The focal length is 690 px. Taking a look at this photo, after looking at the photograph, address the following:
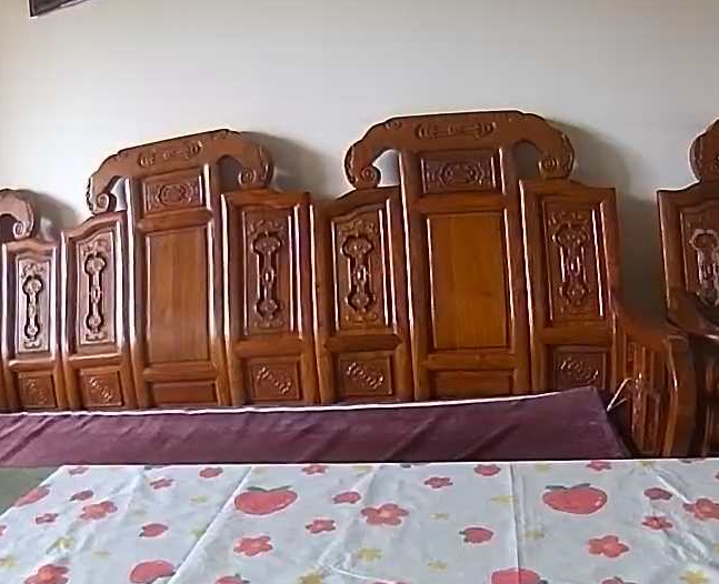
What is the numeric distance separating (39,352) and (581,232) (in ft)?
4.709

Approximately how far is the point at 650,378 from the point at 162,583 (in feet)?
2.793

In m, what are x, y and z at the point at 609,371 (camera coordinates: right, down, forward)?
(0.559, 0.160, 1.455)

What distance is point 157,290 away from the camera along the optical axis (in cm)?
169.0

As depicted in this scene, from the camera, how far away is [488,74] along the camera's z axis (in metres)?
1.555

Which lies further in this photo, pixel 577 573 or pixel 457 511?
pixel 457 511

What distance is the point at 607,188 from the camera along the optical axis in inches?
58.29

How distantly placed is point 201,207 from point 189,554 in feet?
3.655

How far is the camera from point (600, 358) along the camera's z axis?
1459 mm

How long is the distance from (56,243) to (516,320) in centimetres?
122.9

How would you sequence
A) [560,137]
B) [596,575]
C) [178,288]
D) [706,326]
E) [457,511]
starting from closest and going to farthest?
1. [596,575]
2. [457,511]
3. [706,326]
4. [560,137]
5. [178,288]

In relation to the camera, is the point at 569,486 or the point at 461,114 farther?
the point at 461,114

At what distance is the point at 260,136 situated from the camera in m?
1.682

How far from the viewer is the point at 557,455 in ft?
3.726

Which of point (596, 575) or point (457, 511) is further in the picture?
point (457, 511)

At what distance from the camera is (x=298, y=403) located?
159.2 centimetres

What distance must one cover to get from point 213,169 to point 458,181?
59.2cm

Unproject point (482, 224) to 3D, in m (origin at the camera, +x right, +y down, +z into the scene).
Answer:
(0.277, -0.158, 1.537)

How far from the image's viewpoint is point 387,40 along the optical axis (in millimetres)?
1590

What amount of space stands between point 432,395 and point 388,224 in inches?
15.96

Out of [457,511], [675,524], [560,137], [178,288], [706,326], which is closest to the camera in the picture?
[675,524]

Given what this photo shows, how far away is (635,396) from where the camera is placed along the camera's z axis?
1.199m

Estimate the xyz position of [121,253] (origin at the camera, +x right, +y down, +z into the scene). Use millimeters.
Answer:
(-615, -117, 1721)
